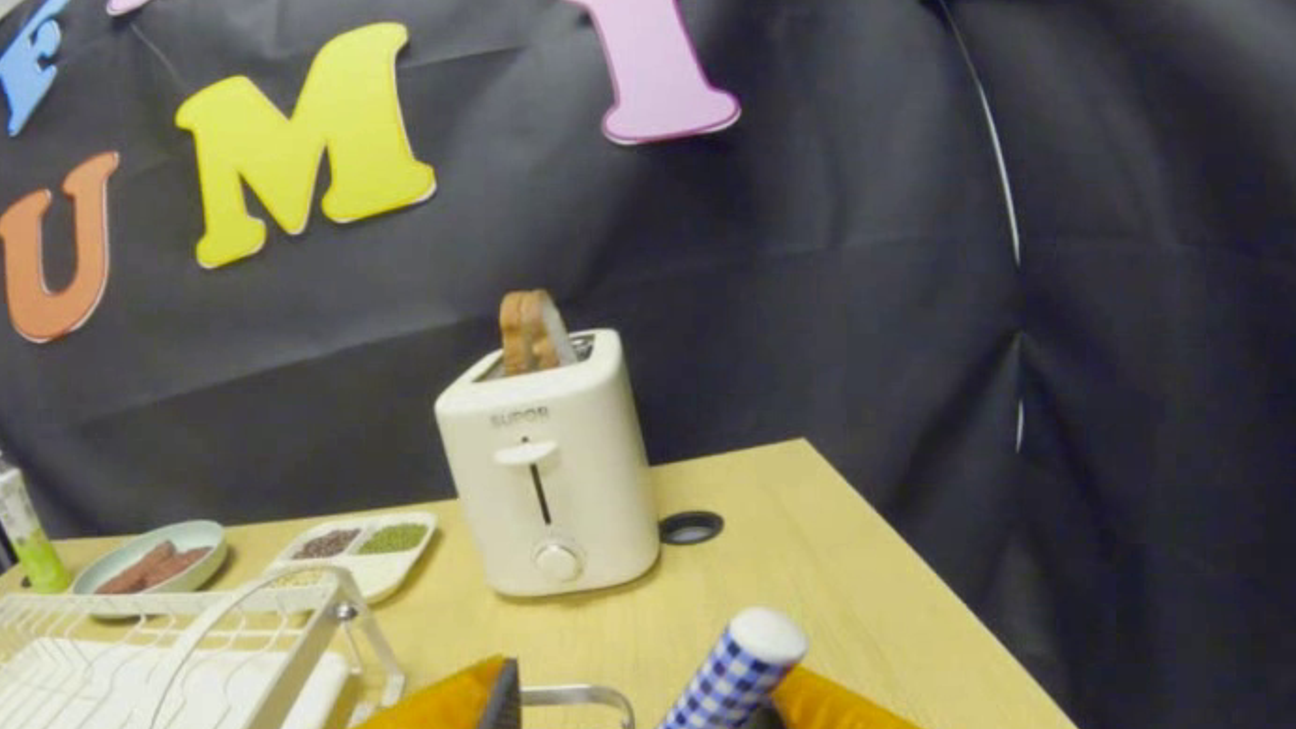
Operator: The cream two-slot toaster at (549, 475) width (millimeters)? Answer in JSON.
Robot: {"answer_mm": 121}
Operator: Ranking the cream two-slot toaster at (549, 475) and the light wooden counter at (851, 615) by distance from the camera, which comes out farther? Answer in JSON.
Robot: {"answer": "cream two-slot toaster"}
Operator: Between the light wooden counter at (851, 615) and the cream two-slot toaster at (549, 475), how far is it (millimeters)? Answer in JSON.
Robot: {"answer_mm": 201}
